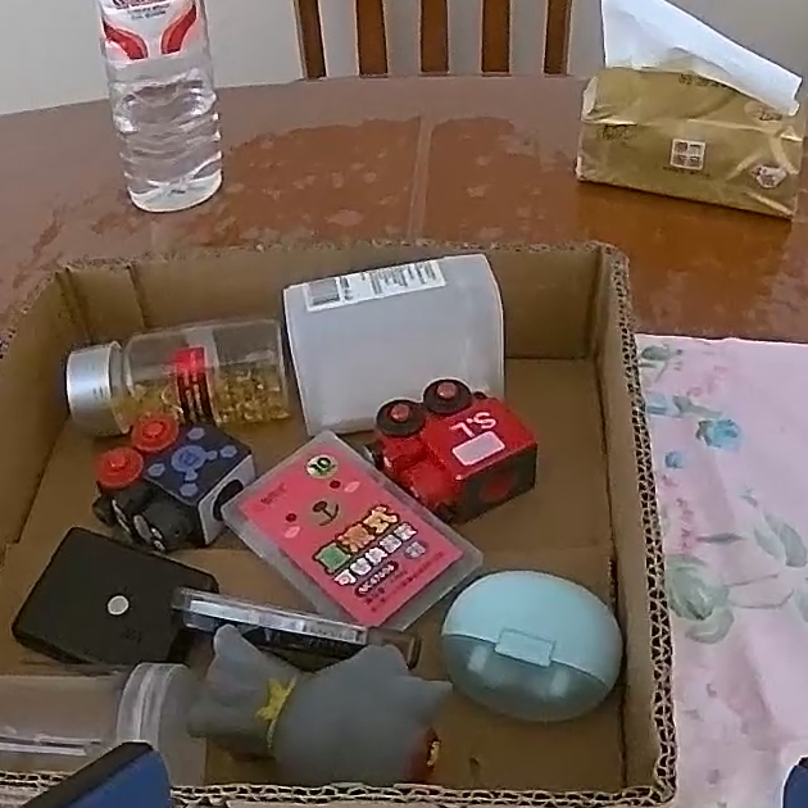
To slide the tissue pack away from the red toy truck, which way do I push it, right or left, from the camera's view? Right
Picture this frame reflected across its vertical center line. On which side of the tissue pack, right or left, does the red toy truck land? Right
